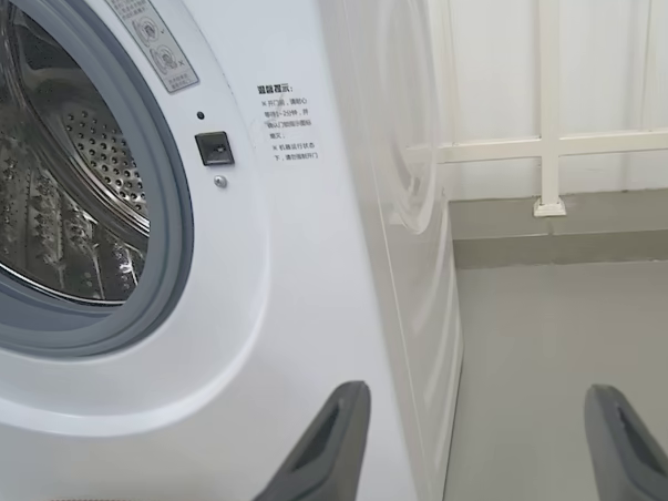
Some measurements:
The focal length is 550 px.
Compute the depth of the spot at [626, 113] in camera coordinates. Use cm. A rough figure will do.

Roughly 100 cm

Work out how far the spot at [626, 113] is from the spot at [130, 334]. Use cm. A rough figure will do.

Roughly 95 cm

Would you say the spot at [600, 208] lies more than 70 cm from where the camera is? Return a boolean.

True

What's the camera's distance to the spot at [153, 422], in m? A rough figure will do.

Roughly 0.51 m

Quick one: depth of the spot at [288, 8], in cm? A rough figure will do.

Roughly 32 cm

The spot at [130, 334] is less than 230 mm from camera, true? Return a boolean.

False

